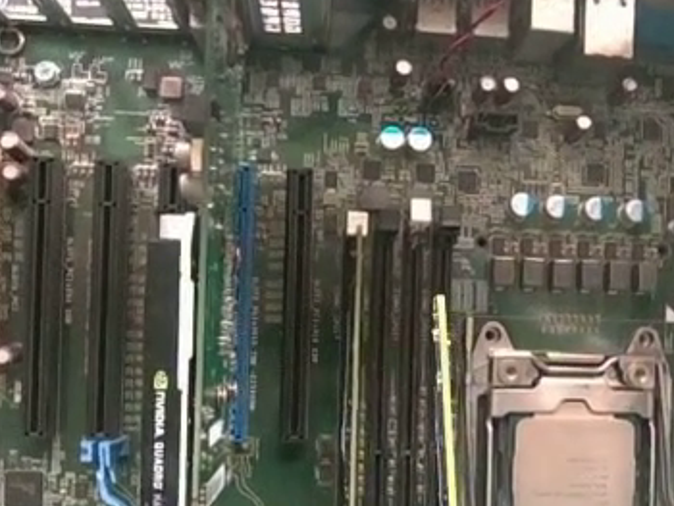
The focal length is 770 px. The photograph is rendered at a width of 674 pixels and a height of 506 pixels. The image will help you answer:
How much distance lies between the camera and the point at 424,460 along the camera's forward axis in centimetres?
25.5

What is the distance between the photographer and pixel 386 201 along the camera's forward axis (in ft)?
0.86

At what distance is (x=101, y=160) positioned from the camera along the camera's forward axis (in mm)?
257

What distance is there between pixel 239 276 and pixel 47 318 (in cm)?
6.2

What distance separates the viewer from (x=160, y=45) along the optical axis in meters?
0.27

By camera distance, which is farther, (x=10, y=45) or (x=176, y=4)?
(x=10, y=45)

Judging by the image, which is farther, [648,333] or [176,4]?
[648,333]

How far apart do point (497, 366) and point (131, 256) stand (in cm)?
12.8

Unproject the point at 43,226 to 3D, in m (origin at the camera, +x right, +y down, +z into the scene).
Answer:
(-0.093, -0.008, 0.253)

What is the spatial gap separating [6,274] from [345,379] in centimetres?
11.5

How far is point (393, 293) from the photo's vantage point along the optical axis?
258 mm

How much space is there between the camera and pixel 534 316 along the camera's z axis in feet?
0.86

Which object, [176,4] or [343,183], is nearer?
[176,4]

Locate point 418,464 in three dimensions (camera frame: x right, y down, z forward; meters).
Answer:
(0.028, 0.072, 0.254)

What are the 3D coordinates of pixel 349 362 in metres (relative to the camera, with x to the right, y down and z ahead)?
(0.004, 0.037, 0.255)

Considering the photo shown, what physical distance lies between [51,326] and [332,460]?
0.10 meters

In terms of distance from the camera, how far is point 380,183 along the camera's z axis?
0.27 metres

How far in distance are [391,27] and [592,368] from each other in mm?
134

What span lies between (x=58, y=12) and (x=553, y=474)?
220 mm

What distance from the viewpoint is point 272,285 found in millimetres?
262

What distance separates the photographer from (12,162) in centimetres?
26.0
